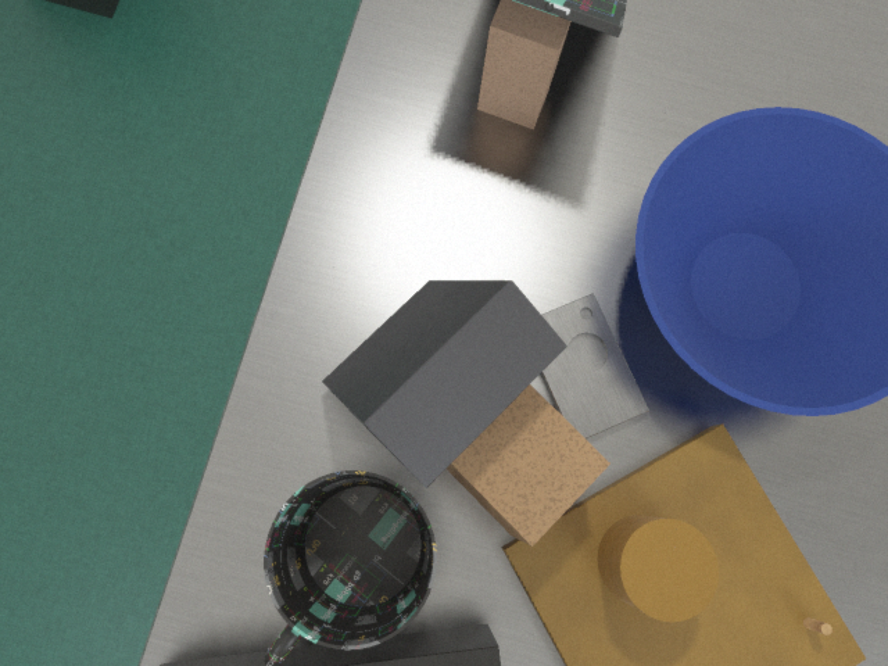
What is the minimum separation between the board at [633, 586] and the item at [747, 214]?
approx. 3 centimetres
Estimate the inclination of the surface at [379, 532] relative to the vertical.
approx. 90°
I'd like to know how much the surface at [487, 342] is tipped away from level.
approx. 22°
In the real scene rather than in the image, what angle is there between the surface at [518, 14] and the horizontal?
approx. 0°
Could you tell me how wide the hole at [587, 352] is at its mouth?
approx. 3 centimetres
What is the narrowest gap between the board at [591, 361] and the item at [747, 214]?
approx. 4 centimetres
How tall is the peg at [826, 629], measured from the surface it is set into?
approx. 2 centimetres
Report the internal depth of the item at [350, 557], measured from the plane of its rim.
approx. 9 centimetres
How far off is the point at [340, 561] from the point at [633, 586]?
approx. 18 centimetres
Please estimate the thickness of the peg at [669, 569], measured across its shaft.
approx. 5 centimetres
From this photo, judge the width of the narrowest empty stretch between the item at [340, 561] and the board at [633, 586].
approx. 5 centimetres
